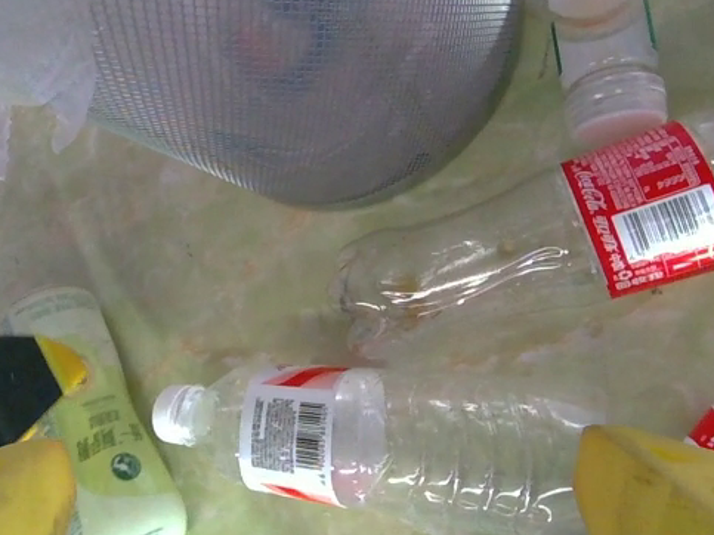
If a person described the red-labelled bottle at pixel (544, 250) as being to the left of the white-capped bottle at pixel (352, 433) here, did they get it right?
(A) yes
(B) no
=> (B)
Annotating this image, I draw a line starting at the gripper and ending at the red-labelled bottle at pixel (544, 250). Does it head left or right?
(A) right
(B) left
=> (A)
